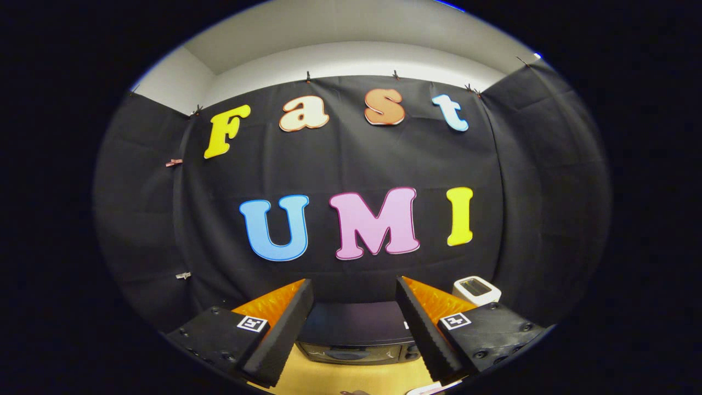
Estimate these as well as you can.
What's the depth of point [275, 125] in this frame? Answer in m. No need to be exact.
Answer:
0.74 m
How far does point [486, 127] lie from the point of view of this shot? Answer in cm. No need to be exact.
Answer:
78 cm
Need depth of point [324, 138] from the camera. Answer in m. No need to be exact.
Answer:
0.74 m
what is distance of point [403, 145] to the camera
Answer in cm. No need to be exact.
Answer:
75 cm
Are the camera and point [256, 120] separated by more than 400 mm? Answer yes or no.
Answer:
yes
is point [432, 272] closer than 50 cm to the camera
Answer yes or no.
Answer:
no
